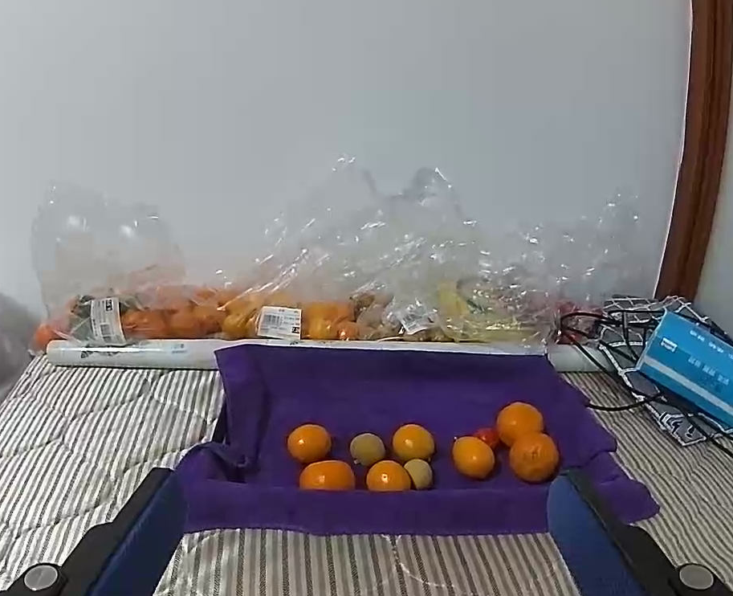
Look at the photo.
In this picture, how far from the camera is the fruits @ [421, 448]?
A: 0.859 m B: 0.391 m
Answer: B
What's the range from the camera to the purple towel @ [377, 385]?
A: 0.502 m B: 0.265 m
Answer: A
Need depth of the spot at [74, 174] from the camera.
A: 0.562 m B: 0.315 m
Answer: A
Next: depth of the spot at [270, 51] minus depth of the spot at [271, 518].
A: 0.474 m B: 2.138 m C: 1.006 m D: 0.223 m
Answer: D
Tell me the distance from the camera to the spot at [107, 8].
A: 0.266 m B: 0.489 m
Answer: B
